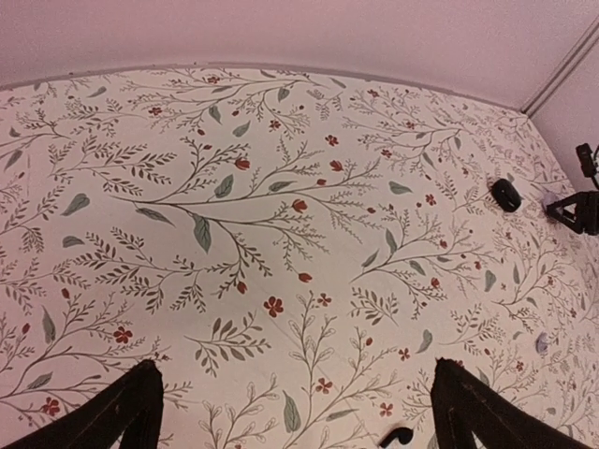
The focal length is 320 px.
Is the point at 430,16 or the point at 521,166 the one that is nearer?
the point at 430,16

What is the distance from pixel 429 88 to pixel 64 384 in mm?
667

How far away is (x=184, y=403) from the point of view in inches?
8.01

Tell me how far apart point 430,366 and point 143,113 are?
407mm

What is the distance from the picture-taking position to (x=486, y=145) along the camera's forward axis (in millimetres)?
478

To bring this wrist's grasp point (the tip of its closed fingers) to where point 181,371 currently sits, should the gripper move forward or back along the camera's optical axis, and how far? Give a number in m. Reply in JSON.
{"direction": "forward", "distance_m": 0.122}

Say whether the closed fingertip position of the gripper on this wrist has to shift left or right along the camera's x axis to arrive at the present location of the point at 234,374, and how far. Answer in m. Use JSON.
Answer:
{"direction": "left", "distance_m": 0.048}

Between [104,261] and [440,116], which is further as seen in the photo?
[440,116]

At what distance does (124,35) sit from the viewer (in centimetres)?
33.3

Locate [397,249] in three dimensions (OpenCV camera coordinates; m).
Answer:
(0.105, 0.030, 0.320)

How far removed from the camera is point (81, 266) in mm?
231

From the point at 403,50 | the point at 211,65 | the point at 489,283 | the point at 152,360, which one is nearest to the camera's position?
the point at 152,360

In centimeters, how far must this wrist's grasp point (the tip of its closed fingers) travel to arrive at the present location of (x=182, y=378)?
16.3

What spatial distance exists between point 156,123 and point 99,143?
0.224 ft

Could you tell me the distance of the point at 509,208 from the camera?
0.398 meters

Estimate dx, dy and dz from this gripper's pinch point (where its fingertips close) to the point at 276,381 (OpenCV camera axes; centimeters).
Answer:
(-1.6, 7.5, 13.6)

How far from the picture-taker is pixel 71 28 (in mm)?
292

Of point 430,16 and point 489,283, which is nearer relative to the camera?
point 489,283

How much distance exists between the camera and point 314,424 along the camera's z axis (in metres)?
0.219

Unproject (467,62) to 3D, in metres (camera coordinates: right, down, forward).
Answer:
(0.328, -0.304, 0.503)

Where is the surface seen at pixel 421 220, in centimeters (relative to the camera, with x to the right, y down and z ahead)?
(14.4, 0.0, 35.0)

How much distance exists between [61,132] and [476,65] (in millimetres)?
699

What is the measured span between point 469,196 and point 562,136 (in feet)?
1.631

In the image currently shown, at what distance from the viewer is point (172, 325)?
23.1 cm

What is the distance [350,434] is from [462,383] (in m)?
0.195

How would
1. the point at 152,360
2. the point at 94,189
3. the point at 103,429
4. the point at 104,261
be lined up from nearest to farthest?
the point at 103,429 → the point at 152,360 → the point at 104,261 → the point at 94,189

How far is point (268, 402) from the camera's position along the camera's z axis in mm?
220
